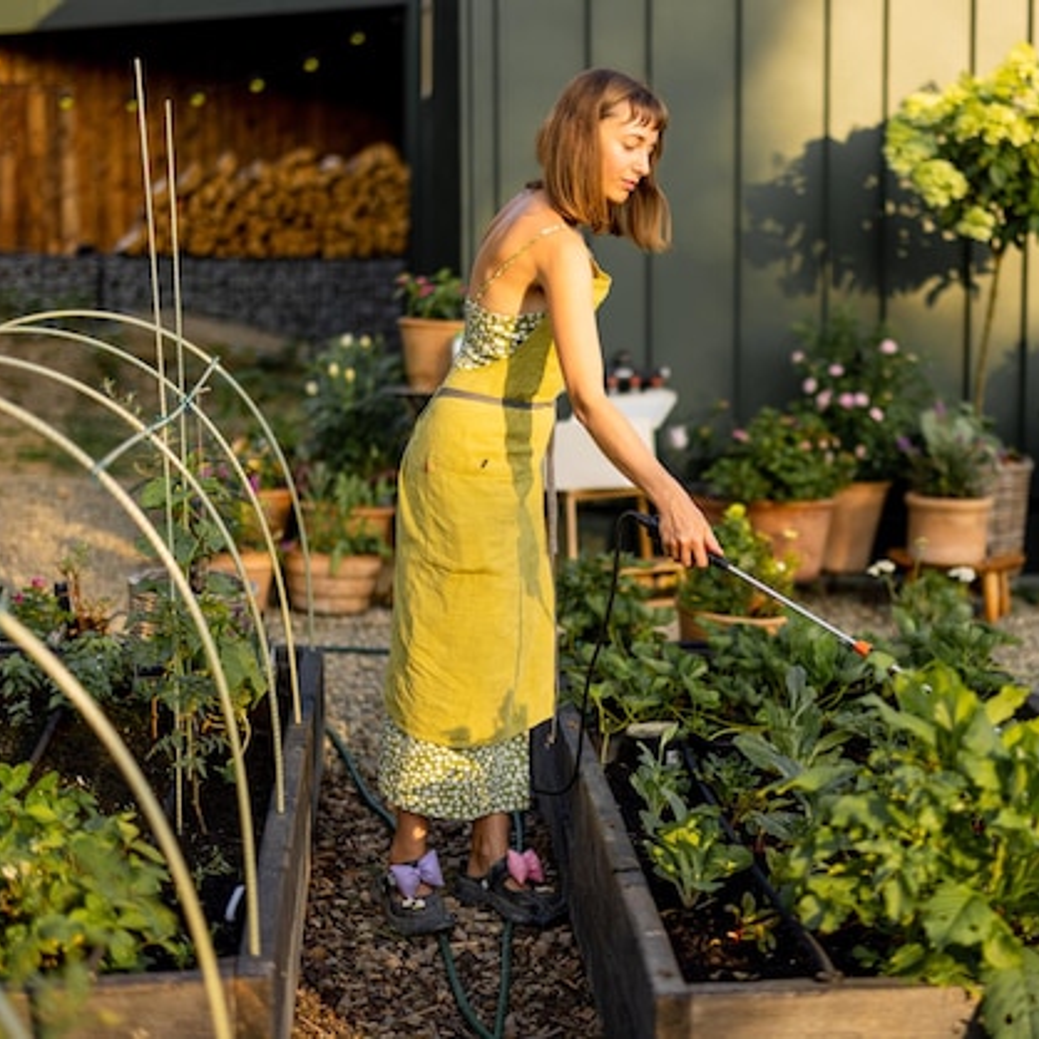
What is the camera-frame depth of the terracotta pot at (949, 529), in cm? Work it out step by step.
Edge pixels: (906, 529), (989, 529)
Real size across the view ≈ 27.6 cm
Size in pixels = 989 - 906 = 83 px
Focal length ≈ 2030 px
Depth = focal length * real size / size in pixels = 2030 * 27.6 / 83 = 675.0 cm
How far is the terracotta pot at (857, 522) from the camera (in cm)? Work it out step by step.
Edge pixels: (865, 481), (840, 575)
Real size across the view ≈ 34.2 cm
Size in pixels = sqrt((865 - 840)^2 + (575 - 481)^2) = 97 px
Depth = focal length * real size / size in pixels = 2030 * 34.2 / 97 = 715.7 cm
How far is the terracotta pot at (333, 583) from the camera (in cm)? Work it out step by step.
Edge pixels: (283, 564), (383, 570)
Real size across the view ≈ 33.9 cm
Size in pixels = sqrt((383 - 283)^2 + (570 - 564)^2) = 100 px
Depth = focal length * real size / size in pixels = 2030 * 33.9 / 100 = 688.2 cm
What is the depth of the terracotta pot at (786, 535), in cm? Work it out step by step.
Edge pixels: (748, 511), (833, 511)
Real size across the view ≈ 28.9 cm
Size in pixels = 833 - 748 = 85 px
Depth = focal length * real size / size in pixels = 2030 * 28.9 / 85 = 690.2 cm
